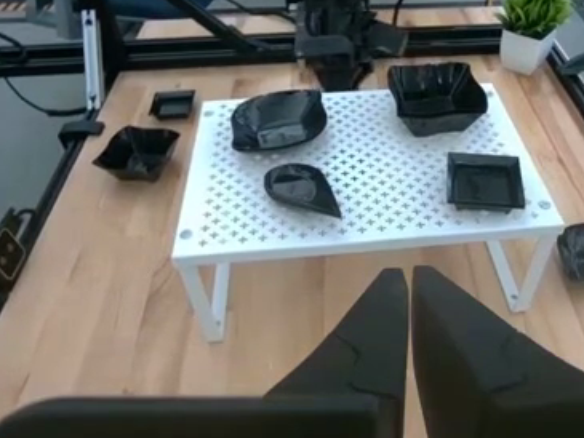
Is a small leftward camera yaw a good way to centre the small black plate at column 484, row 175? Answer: no
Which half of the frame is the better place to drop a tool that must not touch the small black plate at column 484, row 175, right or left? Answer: left
